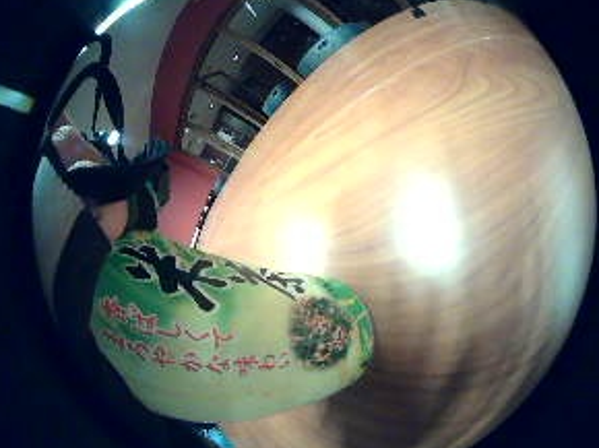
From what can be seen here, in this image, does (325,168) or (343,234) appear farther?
(325,168)

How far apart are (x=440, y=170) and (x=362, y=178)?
55mm

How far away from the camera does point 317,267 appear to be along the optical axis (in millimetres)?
118

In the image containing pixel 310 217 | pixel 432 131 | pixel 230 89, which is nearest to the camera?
pixel 432 131

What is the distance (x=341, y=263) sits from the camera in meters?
0.102

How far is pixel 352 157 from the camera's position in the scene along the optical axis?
122 mm

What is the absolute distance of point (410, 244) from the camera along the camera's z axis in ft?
0.227

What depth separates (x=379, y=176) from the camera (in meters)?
0.095

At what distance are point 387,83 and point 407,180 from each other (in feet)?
0.434

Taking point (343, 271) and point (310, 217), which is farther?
point (310, 217)

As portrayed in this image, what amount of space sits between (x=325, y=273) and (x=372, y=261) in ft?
0.126

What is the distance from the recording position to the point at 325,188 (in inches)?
5.49

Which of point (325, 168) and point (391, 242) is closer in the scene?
point (391, 242)

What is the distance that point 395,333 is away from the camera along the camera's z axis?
0.060 meters

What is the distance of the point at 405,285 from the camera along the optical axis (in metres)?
0.065

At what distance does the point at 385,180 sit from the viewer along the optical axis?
3.54 inches

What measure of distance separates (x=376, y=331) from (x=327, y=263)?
5.7cm

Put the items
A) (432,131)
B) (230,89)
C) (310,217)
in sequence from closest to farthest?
(432,131)
(310,217)
(230,89)

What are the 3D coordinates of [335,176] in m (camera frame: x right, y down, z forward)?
(0.032, -0.042, 0.133)

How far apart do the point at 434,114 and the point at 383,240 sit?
0.095 m

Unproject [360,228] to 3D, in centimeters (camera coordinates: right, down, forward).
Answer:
(4.0, 0.3, 9.8)

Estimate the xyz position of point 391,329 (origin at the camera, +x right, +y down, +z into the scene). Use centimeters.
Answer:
(4.5, 5.5, 6.2)
